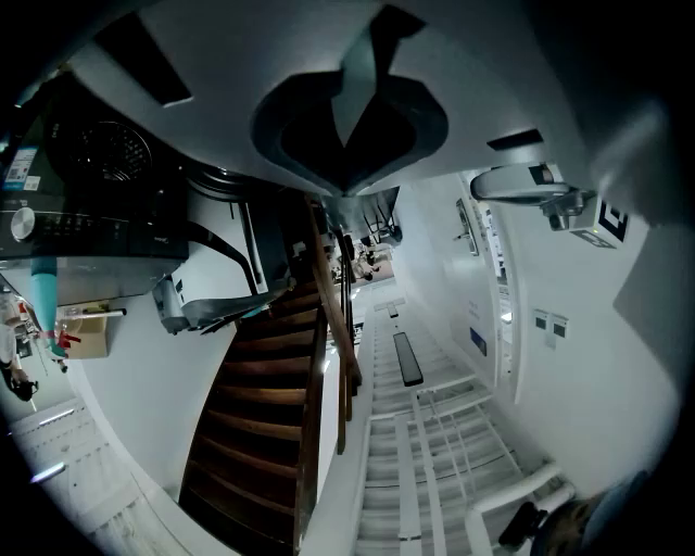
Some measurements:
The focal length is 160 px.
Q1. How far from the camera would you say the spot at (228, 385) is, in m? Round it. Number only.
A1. 1.2

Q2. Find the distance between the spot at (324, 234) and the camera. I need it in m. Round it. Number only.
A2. 2.0

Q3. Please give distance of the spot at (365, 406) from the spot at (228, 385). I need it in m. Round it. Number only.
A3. 1.4

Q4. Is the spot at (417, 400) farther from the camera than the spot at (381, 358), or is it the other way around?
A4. spot at (381, 358)

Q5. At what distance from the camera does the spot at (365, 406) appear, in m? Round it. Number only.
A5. 1.4

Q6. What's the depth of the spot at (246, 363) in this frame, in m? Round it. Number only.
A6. 1.4

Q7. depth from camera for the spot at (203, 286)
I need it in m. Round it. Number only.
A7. 0.6

